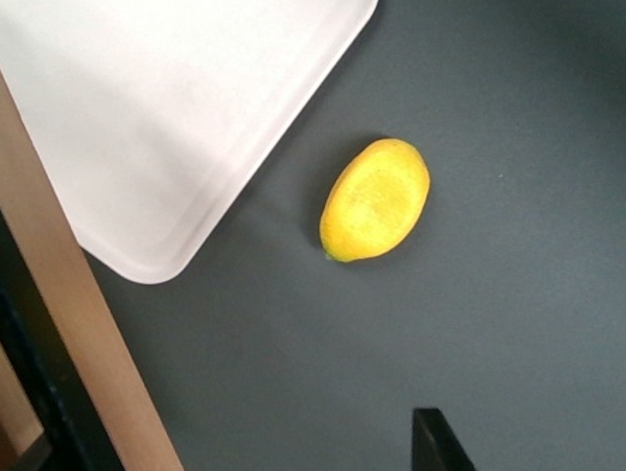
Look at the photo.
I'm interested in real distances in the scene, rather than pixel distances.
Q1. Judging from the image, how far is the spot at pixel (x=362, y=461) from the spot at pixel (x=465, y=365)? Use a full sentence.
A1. The vector from the spot at pixel (x=362, y=461) to the spot at pixel (x=465, y=365) has a length of 11.0 cm.

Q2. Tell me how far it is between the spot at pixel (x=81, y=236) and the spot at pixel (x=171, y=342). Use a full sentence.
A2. The direct distance between the spot at pixel (x=81, y=236) and the spot at pixel (x=171, y=342) works out to 10.2 cm.

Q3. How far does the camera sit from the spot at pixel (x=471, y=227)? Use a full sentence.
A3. The spot at pixel (x=471, y=227) has a depth from the camera of 37.7 cm.

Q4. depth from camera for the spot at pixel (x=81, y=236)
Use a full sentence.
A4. Relative to the camera, the spot at pixel (x=81, y=236) sits at a depth of 38.0 cm.

